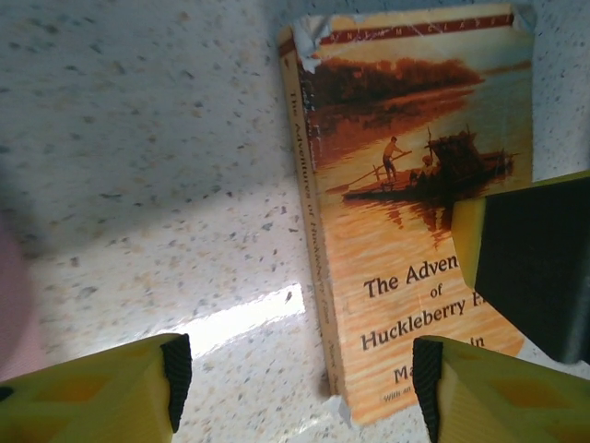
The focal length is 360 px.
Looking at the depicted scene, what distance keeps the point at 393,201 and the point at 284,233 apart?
4.7 cm

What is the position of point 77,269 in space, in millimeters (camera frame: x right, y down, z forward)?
(-77, 17, 126)

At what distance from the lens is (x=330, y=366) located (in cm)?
17.0

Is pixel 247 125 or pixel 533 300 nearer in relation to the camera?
pixel 533 300

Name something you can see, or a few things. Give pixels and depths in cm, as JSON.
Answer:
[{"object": "cover", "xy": [415, 212], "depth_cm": 15.4}]

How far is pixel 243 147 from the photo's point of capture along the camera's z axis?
141 mm

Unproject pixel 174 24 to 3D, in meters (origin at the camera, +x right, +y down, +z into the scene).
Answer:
(-0.042, -0.068, 0.124)

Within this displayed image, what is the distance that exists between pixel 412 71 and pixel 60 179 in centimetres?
13.4

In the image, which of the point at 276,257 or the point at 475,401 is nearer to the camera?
the point at 475,401

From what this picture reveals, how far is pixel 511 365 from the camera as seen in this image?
71 millimetres

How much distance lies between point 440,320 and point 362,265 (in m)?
0.055

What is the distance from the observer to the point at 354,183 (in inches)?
5.54

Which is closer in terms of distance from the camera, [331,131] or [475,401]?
[475,401]

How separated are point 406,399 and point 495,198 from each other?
10.6 centimetres

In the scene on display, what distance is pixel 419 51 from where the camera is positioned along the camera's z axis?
0.139m

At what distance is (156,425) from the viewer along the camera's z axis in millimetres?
75

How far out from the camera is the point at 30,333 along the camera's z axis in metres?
0.124

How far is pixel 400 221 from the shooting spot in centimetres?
15.2
